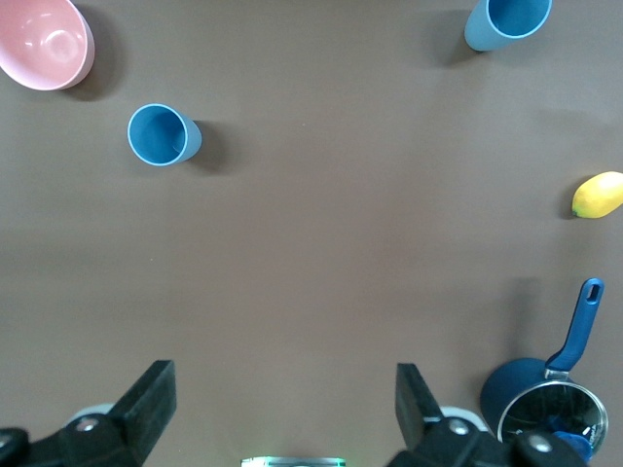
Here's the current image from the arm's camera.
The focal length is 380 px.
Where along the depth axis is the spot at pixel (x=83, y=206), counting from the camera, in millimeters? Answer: 614 mm or so.
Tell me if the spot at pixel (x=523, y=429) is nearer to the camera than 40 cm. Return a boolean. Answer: False
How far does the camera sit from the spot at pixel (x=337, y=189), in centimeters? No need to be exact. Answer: 60 cm.
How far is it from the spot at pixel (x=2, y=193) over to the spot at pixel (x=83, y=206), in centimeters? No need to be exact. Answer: Roughly 13 cm in a straight line.
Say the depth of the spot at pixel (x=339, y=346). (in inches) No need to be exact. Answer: Looks like 26 in.
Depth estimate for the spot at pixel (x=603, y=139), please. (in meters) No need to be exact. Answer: That's 0.58 m.
